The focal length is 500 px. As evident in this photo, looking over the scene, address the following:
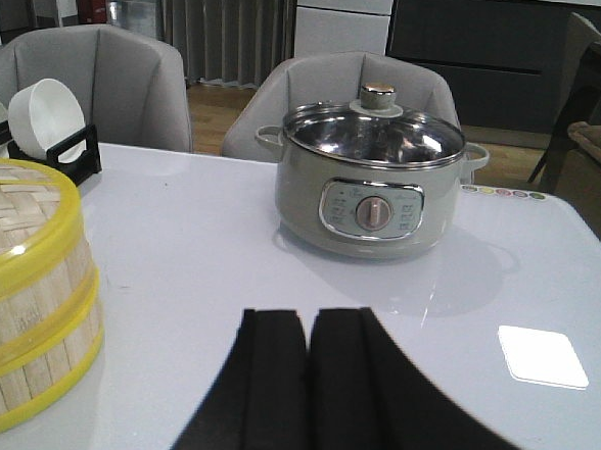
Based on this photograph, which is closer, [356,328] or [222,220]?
[356,328]

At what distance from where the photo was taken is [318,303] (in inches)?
22.18

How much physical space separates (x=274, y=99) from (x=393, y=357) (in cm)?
94.5

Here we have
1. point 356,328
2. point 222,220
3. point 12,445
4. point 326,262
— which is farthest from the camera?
point 222,220

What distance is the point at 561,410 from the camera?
18.03 inches

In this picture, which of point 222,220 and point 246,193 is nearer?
point 222,220

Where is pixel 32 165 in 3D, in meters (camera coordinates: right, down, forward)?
(-0.250, -0.056, 0.474)

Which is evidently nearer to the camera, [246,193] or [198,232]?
[198,232]

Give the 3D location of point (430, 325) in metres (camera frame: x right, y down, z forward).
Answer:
(0.140, 0.108, 0.546)

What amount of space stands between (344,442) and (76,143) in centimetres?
74.1

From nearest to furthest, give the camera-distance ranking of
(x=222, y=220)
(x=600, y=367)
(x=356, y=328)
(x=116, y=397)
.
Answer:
(x=356, y=328), (x=116, y=397), (x=600, y=367), (x=222, y=220)

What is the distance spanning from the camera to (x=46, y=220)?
394mm

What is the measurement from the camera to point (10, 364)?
37.9 cm

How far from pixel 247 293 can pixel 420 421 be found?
0.499 m

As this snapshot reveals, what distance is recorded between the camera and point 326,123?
0.665 meters

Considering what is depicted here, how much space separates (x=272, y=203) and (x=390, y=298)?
261mm

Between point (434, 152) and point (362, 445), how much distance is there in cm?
57.7

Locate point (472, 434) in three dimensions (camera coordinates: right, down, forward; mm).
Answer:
(25, 30, 74)

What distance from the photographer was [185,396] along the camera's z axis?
17.31 inches

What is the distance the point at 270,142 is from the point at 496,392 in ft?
1.250

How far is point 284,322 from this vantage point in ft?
0.361

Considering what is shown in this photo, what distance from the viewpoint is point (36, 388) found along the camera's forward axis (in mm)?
405

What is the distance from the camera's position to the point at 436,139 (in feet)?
2.133
